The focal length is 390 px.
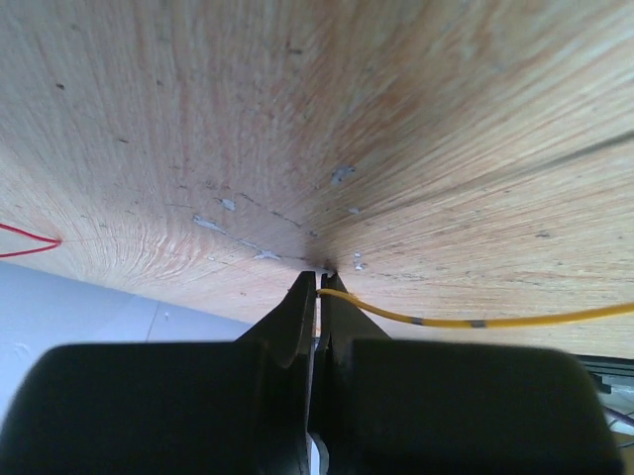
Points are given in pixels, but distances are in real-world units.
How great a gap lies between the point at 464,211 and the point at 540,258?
0.097 feet

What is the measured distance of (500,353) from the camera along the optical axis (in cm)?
3.4

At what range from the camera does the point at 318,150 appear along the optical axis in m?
0.065

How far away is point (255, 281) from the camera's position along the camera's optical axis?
0.665ft

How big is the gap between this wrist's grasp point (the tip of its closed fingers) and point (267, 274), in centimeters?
3.2

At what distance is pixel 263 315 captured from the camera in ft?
1.246

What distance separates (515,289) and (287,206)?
0.076 meters

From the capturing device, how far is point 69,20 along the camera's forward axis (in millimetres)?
47

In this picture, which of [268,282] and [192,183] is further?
[268,282]

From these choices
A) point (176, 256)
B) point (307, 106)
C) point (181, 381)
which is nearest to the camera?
point (181, 381)

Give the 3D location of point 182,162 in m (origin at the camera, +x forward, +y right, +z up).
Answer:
(0.081, -0.028, 0.016)

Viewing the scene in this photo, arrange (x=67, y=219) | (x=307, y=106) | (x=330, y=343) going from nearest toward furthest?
(x=307, y=106) → (x=330, y=343) → (x=67, y=219)

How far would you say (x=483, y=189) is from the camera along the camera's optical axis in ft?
0.214

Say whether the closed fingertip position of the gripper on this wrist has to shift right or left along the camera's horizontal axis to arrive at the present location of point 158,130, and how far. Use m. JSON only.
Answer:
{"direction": "left", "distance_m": 0.022}

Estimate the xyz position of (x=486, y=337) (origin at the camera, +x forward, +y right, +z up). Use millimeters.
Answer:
(238, 105, -61)

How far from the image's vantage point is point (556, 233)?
75 millimetres

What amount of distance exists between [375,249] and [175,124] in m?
0.063

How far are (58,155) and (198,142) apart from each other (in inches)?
1.77

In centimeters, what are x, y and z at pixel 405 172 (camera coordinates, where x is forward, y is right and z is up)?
(6.6, 1.5, 1.1)

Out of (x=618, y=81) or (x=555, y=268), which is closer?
(x=618, y=81)

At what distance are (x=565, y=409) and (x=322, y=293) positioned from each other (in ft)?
0.286

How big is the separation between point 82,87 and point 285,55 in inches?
1.47

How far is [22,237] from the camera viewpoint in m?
0.232

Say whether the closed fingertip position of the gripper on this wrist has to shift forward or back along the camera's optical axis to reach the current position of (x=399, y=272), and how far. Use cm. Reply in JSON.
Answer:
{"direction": "back", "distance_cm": 2.3}

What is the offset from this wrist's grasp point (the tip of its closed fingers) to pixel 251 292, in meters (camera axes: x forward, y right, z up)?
(0.098, -0.035, -0.016)

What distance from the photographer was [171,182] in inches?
3.68

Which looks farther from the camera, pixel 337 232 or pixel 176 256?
pixel 176 256
